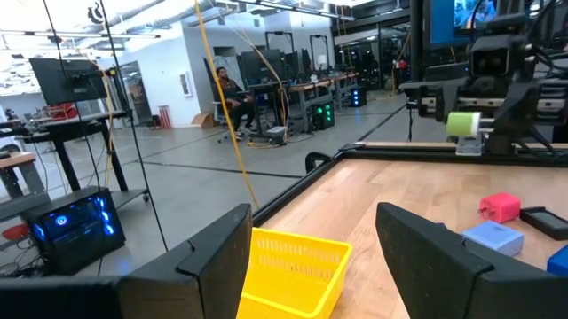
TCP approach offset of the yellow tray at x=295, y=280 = 7.8 inches
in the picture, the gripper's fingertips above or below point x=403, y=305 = Above
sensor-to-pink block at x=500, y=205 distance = 16.2 inches
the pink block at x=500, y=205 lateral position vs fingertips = Right by 11.7 inches
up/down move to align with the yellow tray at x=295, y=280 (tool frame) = Down by 8.3 inches
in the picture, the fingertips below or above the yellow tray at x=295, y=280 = Above
